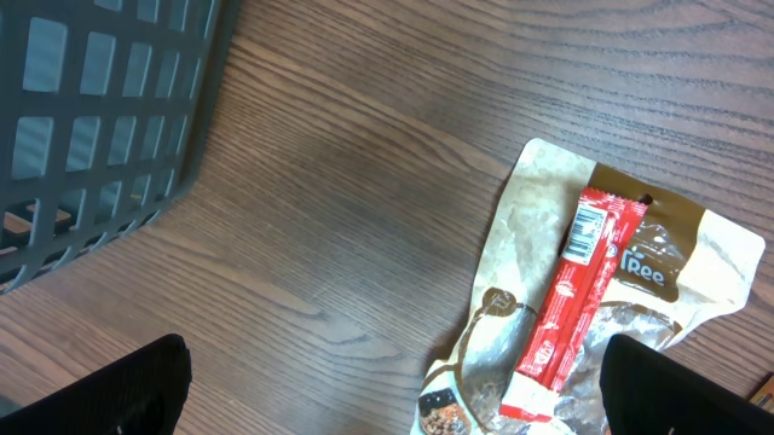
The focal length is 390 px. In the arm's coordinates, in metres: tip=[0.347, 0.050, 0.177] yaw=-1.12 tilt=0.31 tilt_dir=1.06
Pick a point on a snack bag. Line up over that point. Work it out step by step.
Snack bag: at (681, 279)
Where the gripper would land: (435, 215)
Error right in the image ≈ 0.146 m
Error up in the image ≈ -0.026 m
Image right, in the arm's axes = (cos(yaw), sin(yaw)) = (cos(-1.12), sin(-1.12)) = (0.436, -0.900)
Image up, in the arm's axes = (-sin(yaw), cos(yaw)) = (0.900, 0.436)
Move = error right · image right + error up · image up = 0.146 · (0.436, -0.900) + (-0.026) · (0.900, 0.436) = (0.040, -0.143) m
Target = tip + move = (0.347, 0.050) + (0.040, -0.143) = (0.387, -0.093) m
Distance to move = √(0.040² + (-0.143)²) = 0.148 m
Lined up to begin with (within 0.02 m)? 0.148 ≥ 0.02, so no
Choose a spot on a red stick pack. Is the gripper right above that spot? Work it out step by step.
Red stick pack: at (608, 215)
Where the gripper would land: (435, 215)
Error right in the image ≈ 0.097 m
Error up in the image ≈ 0.012 m
Image right, in the arm's axes = (cos(yaw), sin(yaw)) = (cos(-1.12), sin(-1.12)) = (0.436, -0.900)
Image up, in the arm's axes = (-sin(yaw), cos(yaw)) = (0.900, 0.436)
Move = error right · image right + error up · image up = 0.097 · (0.436, -0.900) + 0.012 · (0.900, 0.436) = (0.053, -0.082) m
Target = tip + move = (0.347, 0.050) + (0.053, -0.082) = (0.400, -0.032) m
Distance to move = √(0.053² + (-0.082)²) = 0.098 m
Lined up (within 0.02 m)? 0.098 ≥ 0.02, so no
